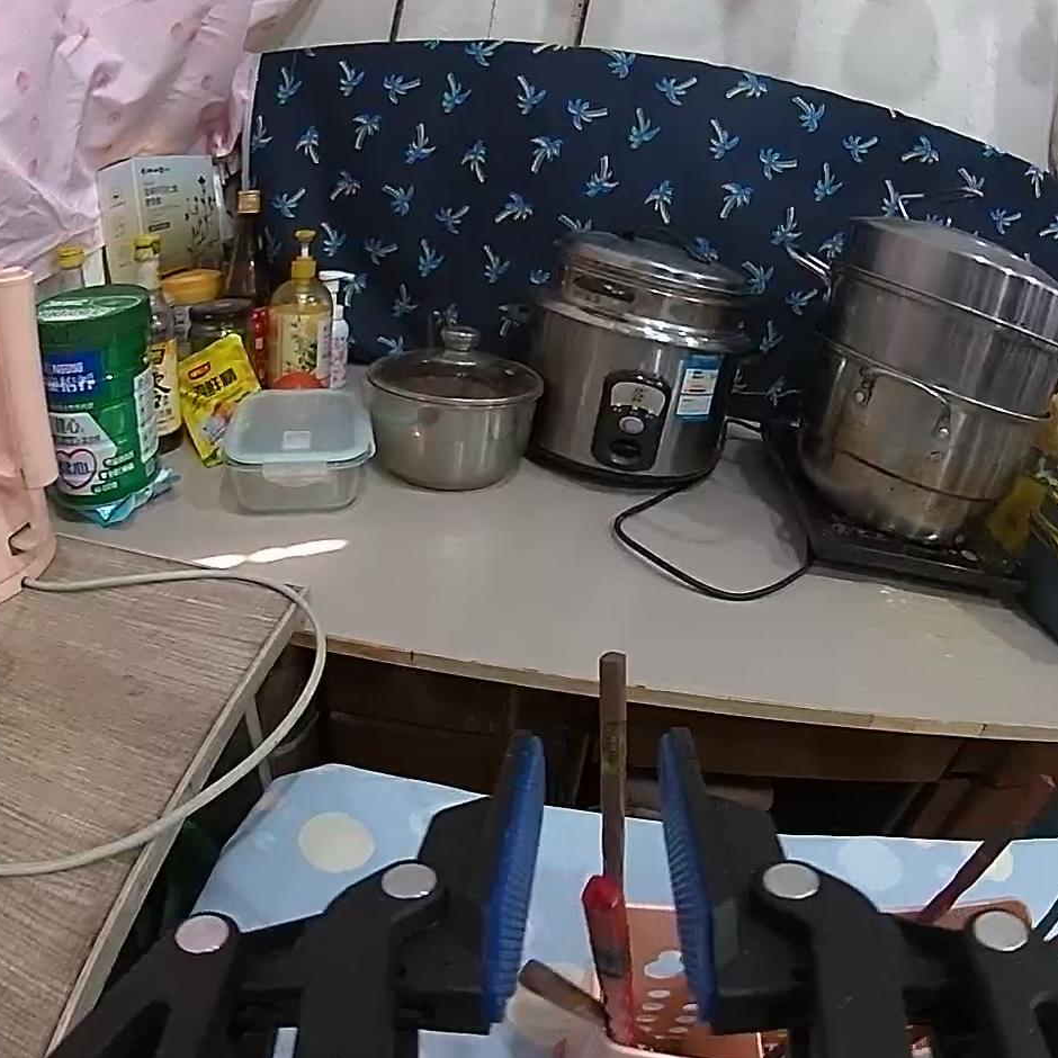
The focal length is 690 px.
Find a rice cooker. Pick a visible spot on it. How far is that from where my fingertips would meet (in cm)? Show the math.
Where the fingertips would meet: at (599, 748), depth ≈ 13.1 cm
Rice cooker: at (638, 328), depth ≈ 67.3 cm
Forward = object depth - fingertip depth = 67.3 - 13.1 = 54.2 cm
Right of the fingertips ≈ 3.9 cm
Down from the fingertips ≈ -27.8 cm
Total distance = sqrt(forward^2 + right^2 + down^2) = sqrt(54.2^2 + 3.9^2 + (-27.8)^2) = 61.0 cm
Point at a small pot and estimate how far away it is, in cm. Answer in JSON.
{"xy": [457, 409], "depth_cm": 65.6}
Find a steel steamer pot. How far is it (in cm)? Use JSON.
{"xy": [944, 333], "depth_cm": 57.5}
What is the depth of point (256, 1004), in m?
0.06
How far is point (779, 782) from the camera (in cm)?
80.1
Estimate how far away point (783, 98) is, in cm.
75.3
